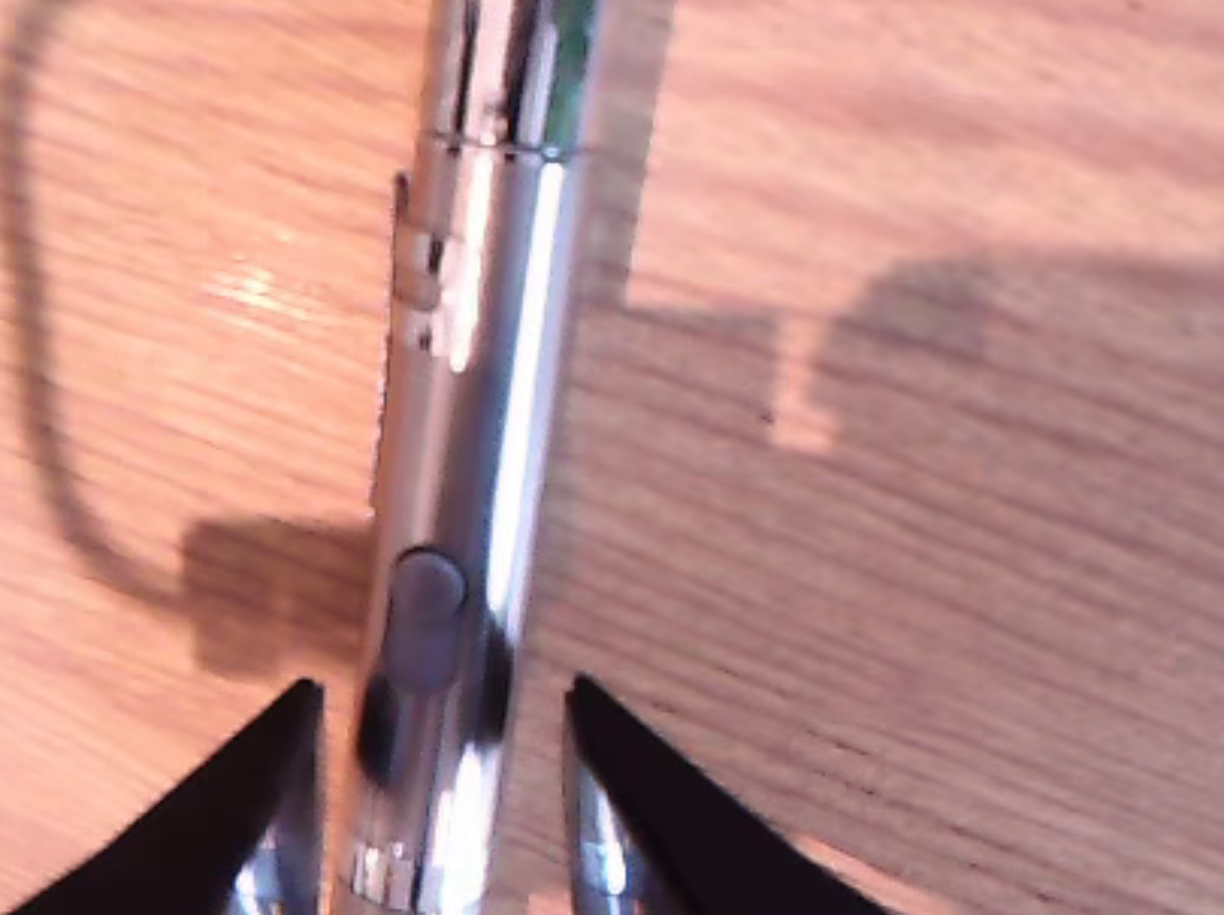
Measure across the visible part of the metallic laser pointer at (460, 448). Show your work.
Physical size: about 1.5 cm
Opposite edges: (380, 438), (545, 459)
Size in the image = sqrt((545 - 380)^2 + (459 - 438)^2) = 166 px
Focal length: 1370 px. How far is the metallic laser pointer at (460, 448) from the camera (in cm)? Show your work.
Depth = focal length * physical size / size in the image = 1370 * 1.5 / 166 = 12.4 cm
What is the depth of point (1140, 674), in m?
0.130
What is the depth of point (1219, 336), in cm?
12.1
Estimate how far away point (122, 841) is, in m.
0.097
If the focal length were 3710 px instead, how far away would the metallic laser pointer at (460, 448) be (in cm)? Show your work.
Depth = focal length * physical size / size in the image = 3710 * 1.5 / 166 = 33.5 cm
